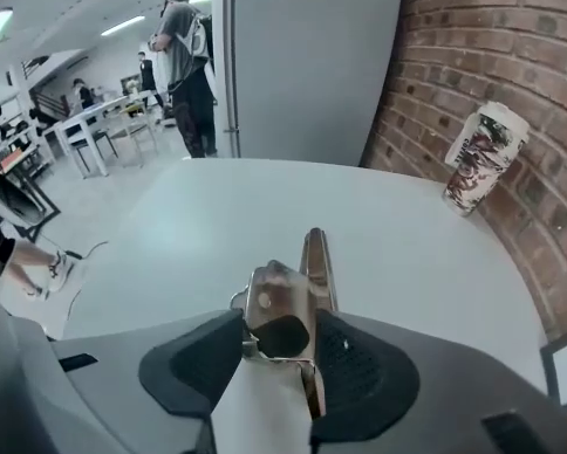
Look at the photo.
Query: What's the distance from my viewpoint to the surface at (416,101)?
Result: 0.387 meters.
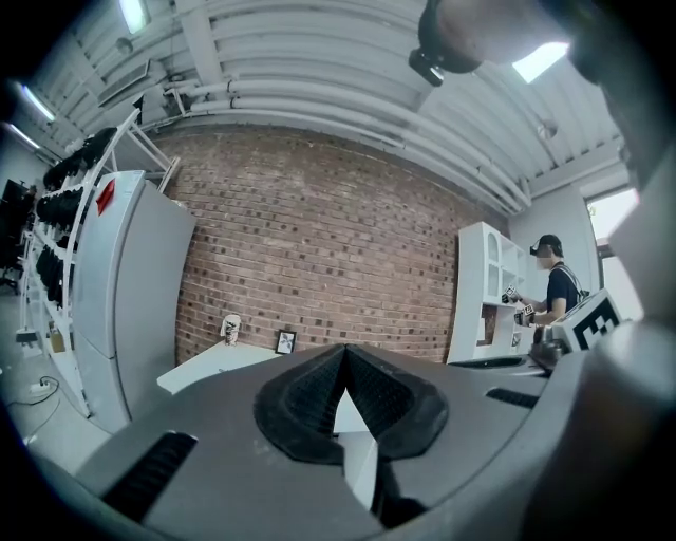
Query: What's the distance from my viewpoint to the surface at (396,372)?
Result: 0.068 meters.
